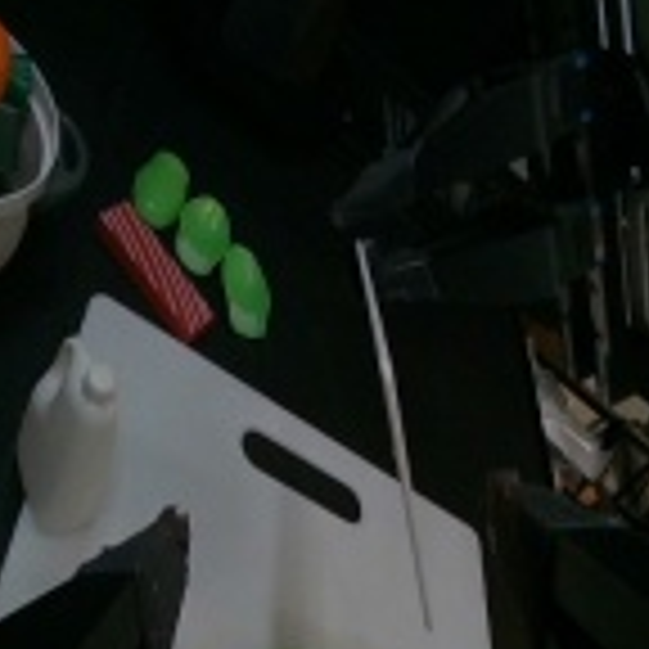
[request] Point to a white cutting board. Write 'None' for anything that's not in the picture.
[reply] (223, 556)
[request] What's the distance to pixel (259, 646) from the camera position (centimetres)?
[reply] Approximately 32.8 cm.
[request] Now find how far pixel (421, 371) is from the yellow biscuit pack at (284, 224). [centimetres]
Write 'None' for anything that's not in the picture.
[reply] None
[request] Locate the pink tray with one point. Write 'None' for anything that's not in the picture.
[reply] None
